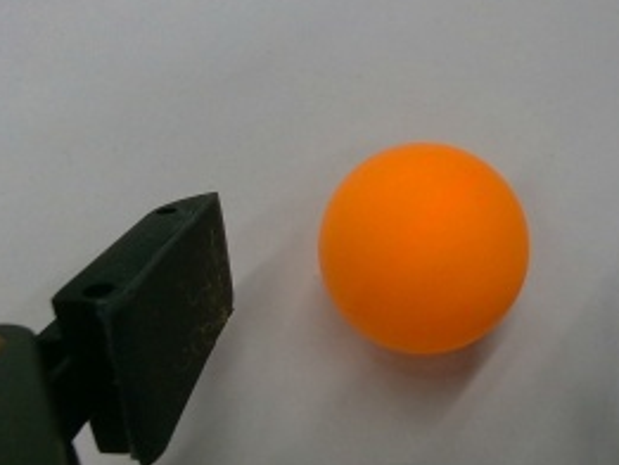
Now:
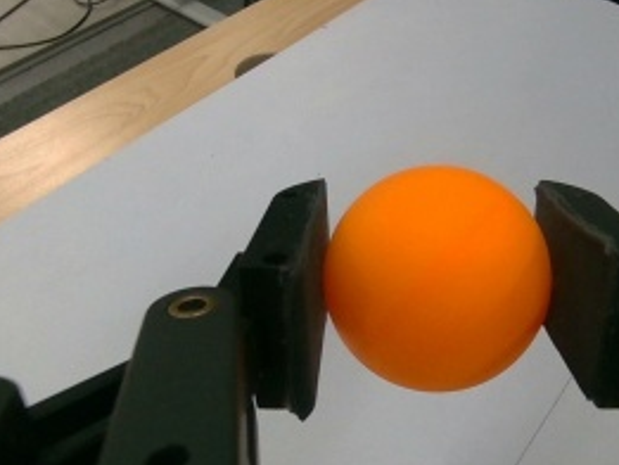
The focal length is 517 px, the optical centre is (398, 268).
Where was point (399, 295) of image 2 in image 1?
moved
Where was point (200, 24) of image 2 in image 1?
out of view
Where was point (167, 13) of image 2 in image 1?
out of view
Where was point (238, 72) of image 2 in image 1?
out of view
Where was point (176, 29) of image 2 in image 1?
out of view
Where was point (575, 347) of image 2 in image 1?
on the gripper
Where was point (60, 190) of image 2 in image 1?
out of view
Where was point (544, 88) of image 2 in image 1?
out of view
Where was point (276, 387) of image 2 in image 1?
on the gripper
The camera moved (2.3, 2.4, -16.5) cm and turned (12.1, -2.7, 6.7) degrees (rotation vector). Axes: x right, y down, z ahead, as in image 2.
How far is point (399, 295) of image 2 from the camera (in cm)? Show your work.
Same point in image 1: it moved, so can't triangulate
Depth by eye ≈ 9.1 cm
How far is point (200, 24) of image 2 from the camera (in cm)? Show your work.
Same point in image 1: out of view, so can't triangulate
Depth by eye ≈ 165.8 cm
